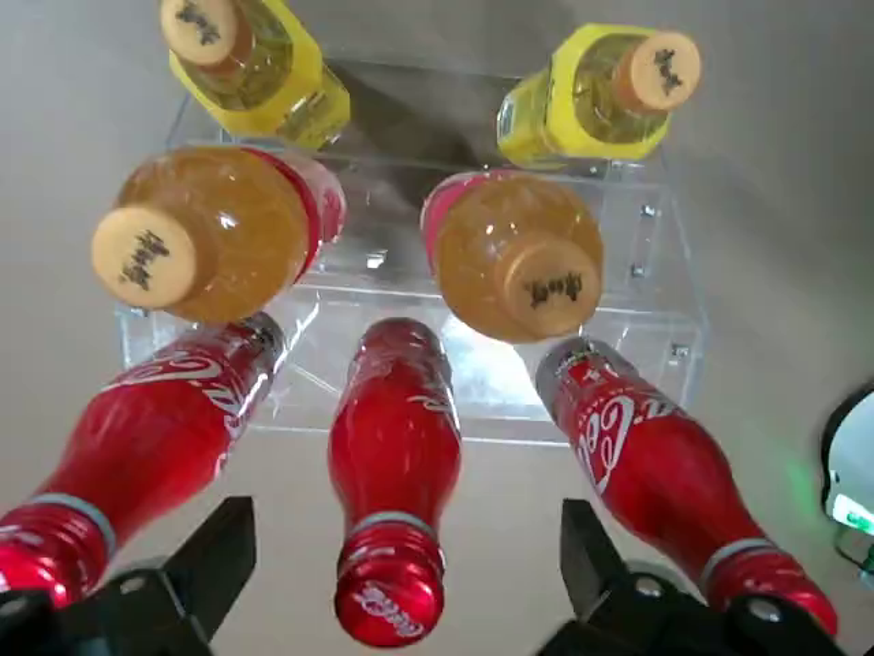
Is the right half of the image free of the yellow bottle located at (x=605, y=96)?
Options: no | yes
no
In a frame centered on the red cola bottle located at (x=660, y=472) with image x pointing right, is the x coordinate of the orange bottle located at (x=514, y=249) negative or positive?
Options: positive | negative
negative
Tearing strips off a print of this image starting at its bottom, which of the yellow bottle located at (x=605, y=96) or the red cola bottle located at (x=660, y=472) is torn away first?
Options: the red cola bottle | the yellow bottle
the red cola bottle
Suppose the red cola bottle located at (x=660, y=472) and the orange bottle located at (x=514, y=249) swapped positions. From the camera's view, which side of the red cola bottle located at (x=660, y=472) would the orange bottle located at (x=514, y=249) sit on, left or right?
Options: right | left
right
If the camera focused exactly on the yellow bottle located at (x=605, y=96), would the orange bottle located at (x=514, y=249) be blurred because it lies behind the focus or in front of the focus?
Options: behind the focus | in front of the focus
in front of the focus
